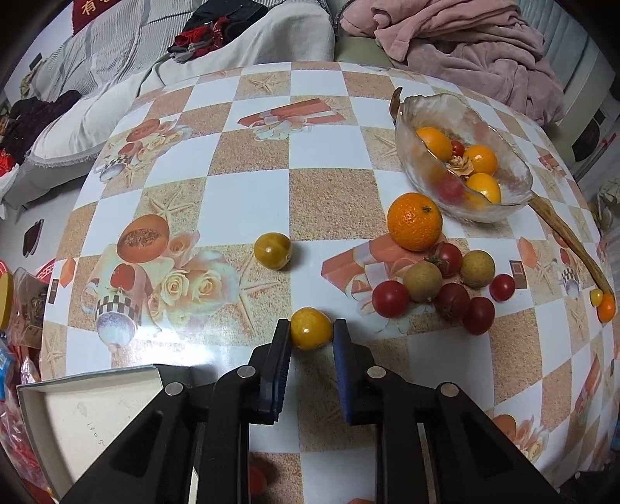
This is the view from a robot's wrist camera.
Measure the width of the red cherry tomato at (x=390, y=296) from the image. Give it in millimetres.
About 20 mm.
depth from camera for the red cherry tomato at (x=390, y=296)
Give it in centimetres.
About 11.9 cm.
